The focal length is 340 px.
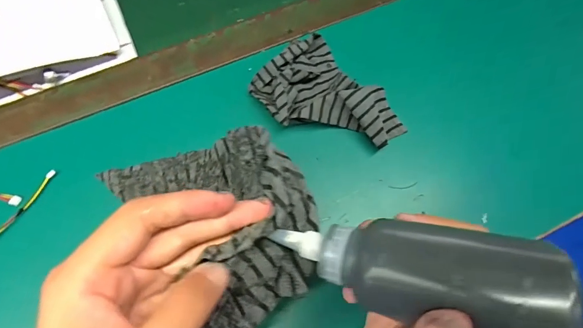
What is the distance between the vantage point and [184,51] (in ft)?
1.278

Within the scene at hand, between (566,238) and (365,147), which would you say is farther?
(566,238)

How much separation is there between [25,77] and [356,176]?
14.62 inches

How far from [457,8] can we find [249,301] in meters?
0.743

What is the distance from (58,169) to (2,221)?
64mm

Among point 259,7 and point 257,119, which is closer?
point 257,119

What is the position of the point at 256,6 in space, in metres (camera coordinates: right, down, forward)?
(-0.046, -0.205, 0.447)

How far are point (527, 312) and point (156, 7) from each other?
18.27 inches

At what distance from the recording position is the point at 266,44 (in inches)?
15.53

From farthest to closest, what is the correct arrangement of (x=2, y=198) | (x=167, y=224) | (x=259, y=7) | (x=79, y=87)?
1. (x=259, y=7)
2. (x=79, y=87)
3. (x=2, y=198)
4. (x=167, y=224)

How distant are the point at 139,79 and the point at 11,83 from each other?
13.5 centimetres

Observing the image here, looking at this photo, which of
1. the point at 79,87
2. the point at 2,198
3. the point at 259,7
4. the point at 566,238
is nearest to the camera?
the point at 2,198

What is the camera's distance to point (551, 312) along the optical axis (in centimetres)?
12.7

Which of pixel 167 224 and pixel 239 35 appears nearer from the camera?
pixel 167 224

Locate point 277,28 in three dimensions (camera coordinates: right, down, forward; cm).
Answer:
(-1.6, -15.8, 40.1)

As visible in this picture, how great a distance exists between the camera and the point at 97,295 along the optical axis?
146 millimetres

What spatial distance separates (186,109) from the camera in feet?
1.227

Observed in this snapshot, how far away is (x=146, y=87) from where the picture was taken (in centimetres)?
37.3

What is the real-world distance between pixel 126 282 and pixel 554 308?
17.8 centimetres

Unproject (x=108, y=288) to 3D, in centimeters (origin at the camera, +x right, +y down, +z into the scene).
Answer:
(-8.1, 5.5, 15.1)

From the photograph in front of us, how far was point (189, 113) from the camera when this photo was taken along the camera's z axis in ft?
1.227

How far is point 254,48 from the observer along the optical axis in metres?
0.392

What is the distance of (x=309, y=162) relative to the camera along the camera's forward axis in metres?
0.364
